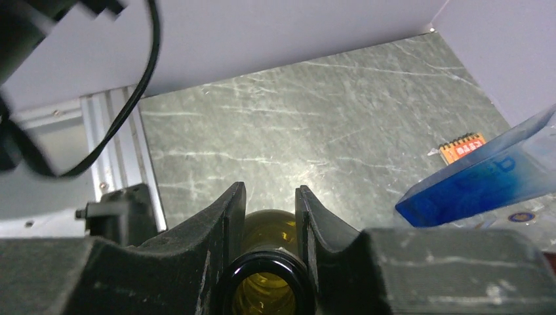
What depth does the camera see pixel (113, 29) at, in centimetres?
41.6
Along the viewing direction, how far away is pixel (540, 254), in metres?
0.033
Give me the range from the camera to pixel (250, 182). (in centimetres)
47.8
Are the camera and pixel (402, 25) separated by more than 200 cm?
no
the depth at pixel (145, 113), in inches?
19.9
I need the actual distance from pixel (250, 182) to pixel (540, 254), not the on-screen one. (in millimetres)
455
